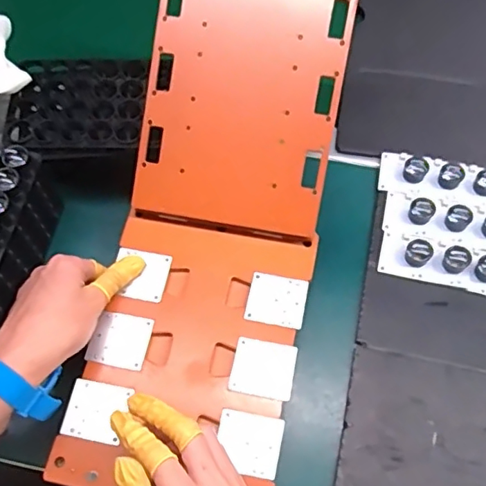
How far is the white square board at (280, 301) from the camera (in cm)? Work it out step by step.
Opposite edges: (247, 296), (305, 307)
Physical span: about 4.9 cm
Apparent span = sqrt((305 - 247)^2 + (307 - 296)^2) = 59 px
Focal length: about 530 px
Depth = focal length * physical span / apparent span = 530 * 4.9 / 59 = 44.0 cm
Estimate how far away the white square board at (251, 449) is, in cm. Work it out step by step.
Opposite edges: (217, 437), (280, 450)
Physical span: about 4.9 cm
Apparent span = sqrt((280 - 217)^2 + (450 - 437)^2) = 64 px
Depth = focal length * physical span / apparent span = 530 * 4.9 / 64 = 40.6 cm
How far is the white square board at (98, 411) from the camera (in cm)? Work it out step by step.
Opposite edges: (104, 383), (87, 441)
Physical span: about 4.7 cm
Apparent span = sqrt((104 - 87)^2 + (441 - 383)^2) = 60 px
Depth = focal length * physical span / apparent span = 530 * 4.7 / 60 = 41.5 cm
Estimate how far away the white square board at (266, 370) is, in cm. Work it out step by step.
Opposite edges: (232, 364), (294, 375)
Physical span: about 5.0 cm
Apparent span = sqrt((294 - 232)^2 + (375 - 364)^2) = 63 px
Depth = focal length * physical span / apparent span = 530 * 5.0 / 63 = 42.1 cm
